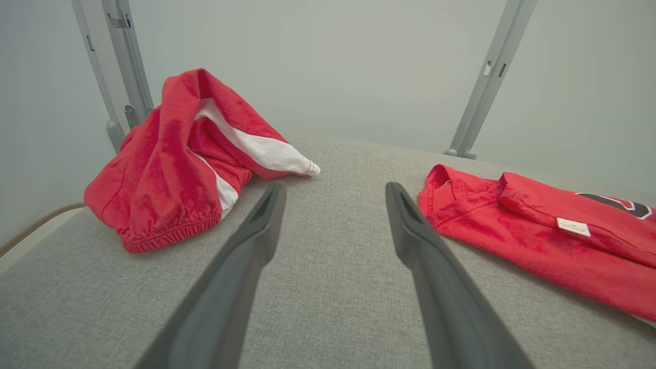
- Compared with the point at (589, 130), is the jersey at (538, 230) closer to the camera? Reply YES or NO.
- YES
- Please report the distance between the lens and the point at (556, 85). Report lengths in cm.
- Its depth is about 58.5 cm.
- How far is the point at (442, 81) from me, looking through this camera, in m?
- Roughly 0.627 m from the viewpoint.
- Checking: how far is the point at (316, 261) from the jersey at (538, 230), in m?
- About 0.223 m.
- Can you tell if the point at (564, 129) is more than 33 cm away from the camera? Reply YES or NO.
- YES
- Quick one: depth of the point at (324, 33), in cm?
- I'd estimate 59.9 cm.
